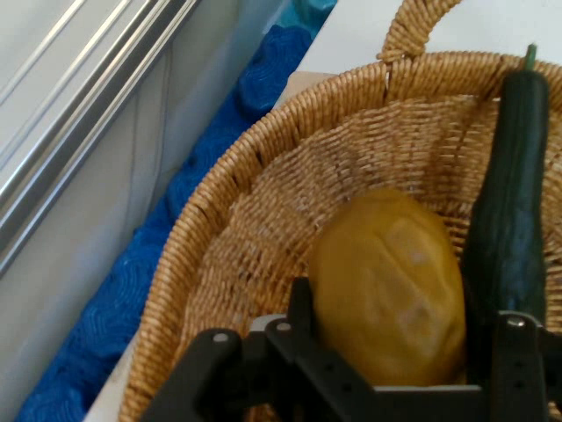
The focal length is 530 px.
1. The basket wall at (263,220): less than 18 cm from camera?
no
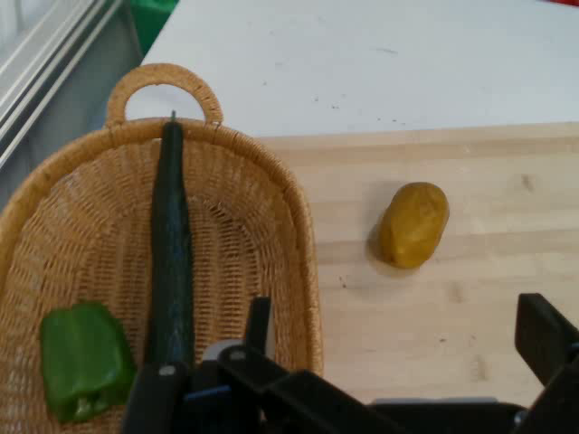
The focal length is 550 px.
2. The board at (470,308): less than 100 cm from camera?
yes
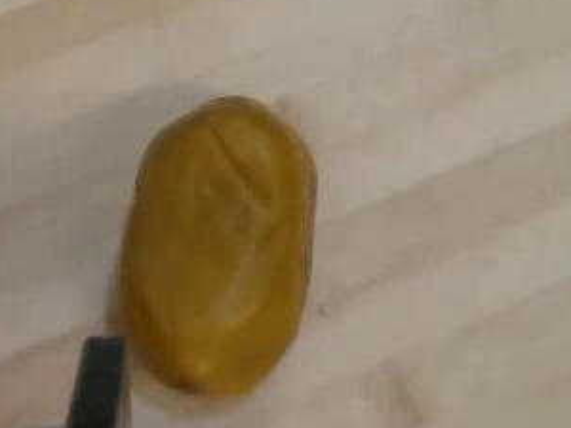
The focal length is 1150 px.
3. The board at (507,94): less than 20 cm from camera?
no
